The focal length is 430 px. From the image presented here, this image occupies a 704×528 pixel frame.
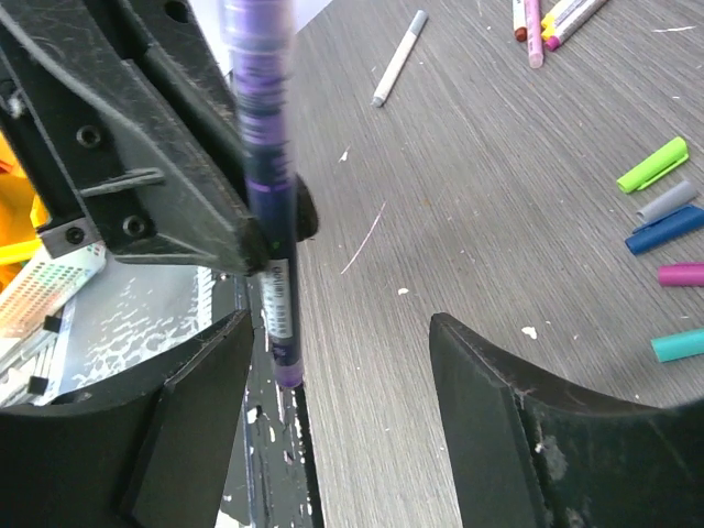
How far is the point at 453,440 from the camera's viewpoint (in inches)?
4.63

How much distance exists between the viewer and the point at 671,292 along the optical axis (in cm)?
24.4

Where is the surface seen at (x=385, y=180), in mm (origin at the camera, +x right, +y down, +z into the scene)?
(38, -85, 419)

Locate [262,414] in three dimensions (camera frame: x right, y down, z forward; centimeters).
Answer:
(-7.7, 13.3, 39.4)

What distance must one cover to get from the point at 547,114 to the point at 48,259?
709 mm

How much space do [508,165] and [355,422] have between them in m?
0.235

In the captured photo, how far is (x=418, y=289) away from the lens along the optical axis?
13.68 inches

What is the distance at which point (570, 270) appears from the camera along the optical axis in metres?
0.283

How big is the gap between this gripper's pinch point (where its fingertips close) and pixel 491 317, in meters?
0.185

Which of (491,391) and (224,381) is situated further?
(224,381)

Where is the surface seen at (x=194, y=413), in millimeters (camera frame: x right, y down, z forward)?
(-33, 31, 94)

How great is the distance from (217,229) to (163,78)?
0.159 ft

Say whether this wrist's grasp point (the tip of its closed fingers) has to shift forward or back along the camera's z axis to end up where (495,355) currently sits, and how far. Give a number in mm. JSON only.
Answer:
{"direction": "back", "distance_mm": 49}

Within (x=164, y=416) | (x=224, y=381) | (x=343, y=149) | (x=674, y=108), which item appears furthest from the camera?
(x=343, y=149)

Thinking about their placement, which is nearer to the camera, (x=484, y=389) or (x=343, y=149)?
(x=484, y=389)

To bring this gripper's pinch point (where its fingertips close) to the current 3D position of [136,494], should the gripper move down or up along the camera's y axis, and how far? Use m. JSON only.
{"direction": "down", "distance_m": 0.019}

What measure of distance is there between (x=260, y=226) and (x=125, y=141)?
66mm

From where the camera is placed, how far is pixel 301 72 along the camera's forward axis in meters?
0.608

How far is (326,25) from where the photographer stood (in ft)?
2.028

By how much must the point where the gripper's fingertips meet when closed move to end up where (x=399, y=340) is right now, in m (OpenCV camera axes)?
(0.044, 0.038, 0.189)

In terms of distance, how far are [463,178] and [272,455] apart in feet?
0.939

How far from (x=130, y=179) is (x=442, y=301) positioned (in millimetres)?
252

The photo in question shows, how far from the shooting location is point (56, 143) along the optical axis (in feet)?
0.416

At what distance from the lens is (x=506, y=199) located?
1.087 ft

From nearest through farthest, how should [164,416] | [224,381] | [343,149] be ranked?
1. [164,416]
2. [224,381]
3. [343,149]

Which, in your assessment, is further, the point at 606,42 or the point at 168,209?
the point at 606,42

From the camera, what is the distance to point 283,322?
0.367ft
